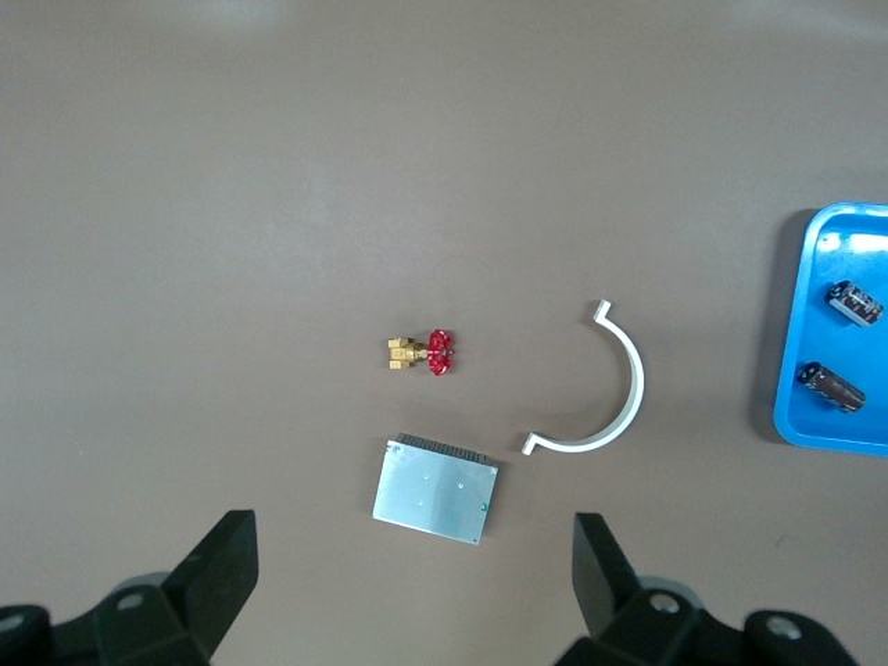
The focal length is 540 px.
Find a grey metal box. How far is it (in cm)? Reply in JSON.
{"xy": [436, 486], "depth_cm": 62.2}
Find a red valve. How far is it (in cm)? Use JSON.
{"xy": [439, 340], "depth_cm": 60.1}
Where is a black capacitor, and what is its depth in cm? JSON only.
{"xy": [815, 375], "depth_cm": 57.7}
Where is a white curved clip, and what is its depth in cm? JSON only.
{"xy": [602, 437], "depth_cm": 61.3}
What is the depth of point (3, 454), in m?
0.712
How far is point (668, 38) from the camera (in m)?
0.575
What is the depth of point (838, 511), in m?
0.616
